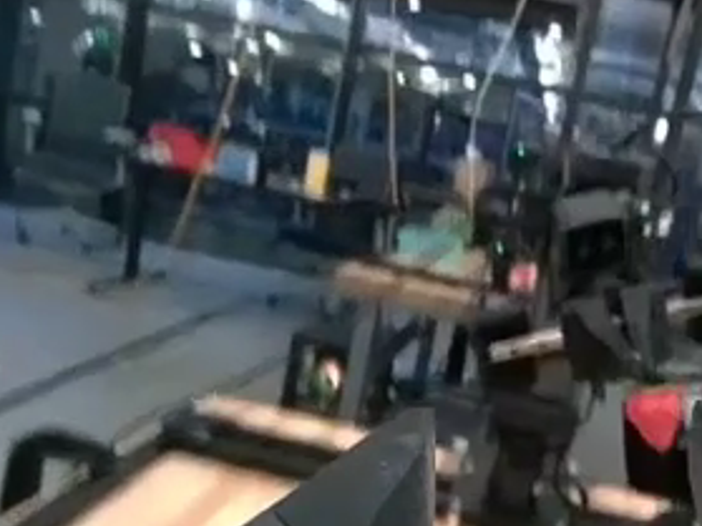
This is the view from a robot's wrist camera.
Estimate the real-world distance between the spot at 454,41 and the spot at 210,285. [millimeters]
About 2026mm apart.
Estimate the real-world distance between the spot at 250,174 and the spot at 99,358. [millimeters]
About 1326mm apart.
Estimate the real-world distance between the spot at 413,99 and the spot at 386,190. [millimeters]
About 882mm apart.
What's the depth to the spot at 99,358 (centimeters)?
The camera is 365.4cm from the spot at 99,358.
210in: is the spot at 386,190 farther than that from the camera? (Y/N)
N
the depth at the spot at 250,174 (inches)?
Estimated at 177.0in.
